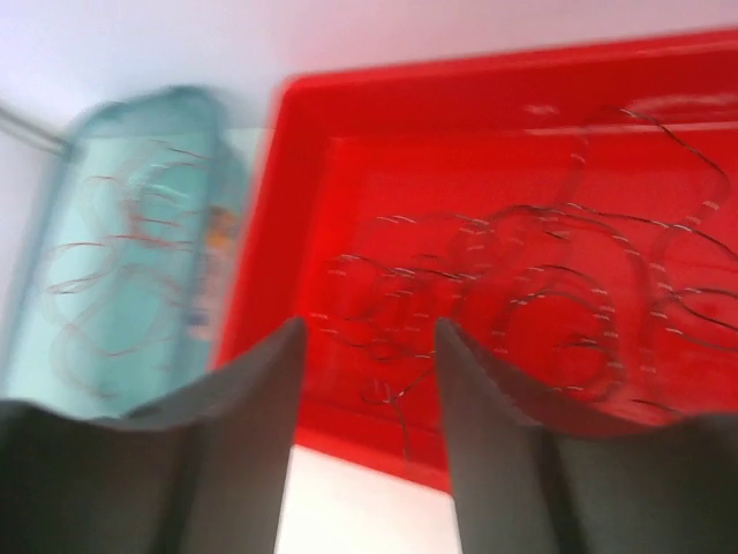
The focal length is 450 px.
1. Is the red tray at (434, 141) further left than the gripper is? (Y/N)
N
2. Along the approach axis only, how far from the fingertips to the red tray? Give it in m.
0.273 metres
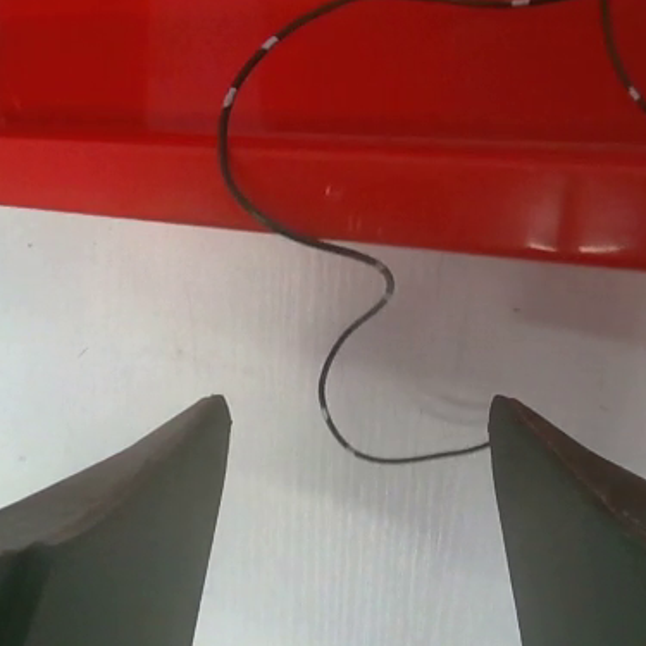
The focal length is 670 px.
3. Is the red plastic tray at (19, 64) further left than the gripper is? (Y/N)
Y
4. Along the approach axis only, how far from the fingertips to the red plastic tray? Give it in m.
0.126 metres
